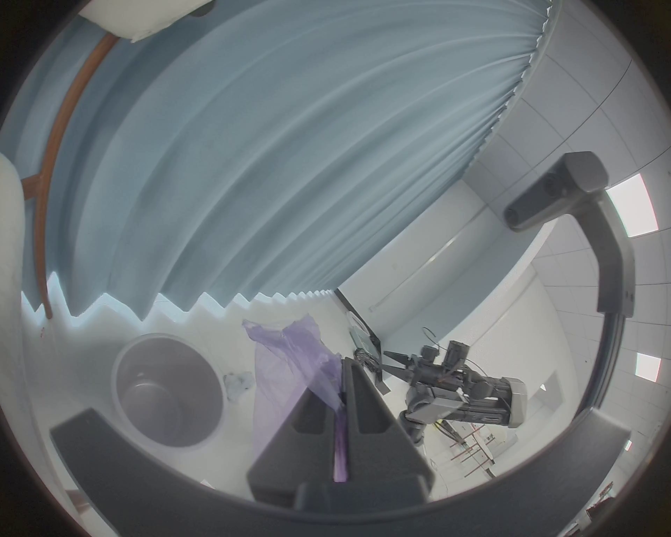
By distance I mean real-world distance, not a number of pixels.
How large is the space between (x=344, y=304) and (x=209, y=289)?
2.177m

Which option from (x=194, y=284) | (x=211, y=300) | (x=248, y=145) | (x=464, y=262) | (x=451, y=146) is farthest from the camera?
(x=464, y=262)

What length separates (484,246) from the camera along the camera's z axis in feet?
6.984

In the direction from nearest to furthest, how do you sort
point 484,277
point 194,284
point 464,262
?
point 194,284 → point 484,277 → point 464,262

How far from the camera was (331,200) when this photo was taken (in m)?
0.651

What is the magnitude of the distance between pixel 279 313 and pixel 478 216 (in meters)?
2.835

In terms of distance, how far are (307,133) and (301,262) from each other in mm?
725

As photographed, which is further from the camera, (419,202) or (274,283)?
(419,202)

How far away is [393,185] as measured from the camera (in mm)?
928

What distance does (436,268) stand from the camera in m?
2.371

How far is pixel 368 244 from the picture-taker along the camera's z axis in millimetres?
1702

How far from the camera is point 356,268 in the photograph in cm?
243.3

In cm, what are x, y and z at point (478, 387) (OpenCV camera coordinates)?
(33.9, 28.0, 30.9)

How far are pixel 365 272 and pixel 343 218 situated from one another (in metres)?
1.846

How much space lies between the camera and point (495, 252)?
184.0cm

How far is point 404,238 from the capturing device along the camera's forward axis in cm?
249.6

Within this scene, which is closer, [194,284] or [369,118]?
[369,118]

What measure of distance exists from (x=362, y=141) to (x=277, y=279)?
81.1 cm

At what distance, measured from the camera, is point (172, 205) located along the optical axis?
0.930ft

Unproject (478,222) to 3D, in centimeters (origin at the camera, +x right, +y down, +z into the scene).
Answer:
(205.7, -66.8, 214.5)

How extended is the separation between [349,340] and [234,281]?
1.454 metres

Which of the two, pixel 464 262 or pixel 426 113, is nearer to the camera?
pixel 426 113

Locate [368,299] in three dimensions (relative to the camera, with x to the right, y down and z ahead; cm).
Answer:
(49.4, 44.6, 265.4)
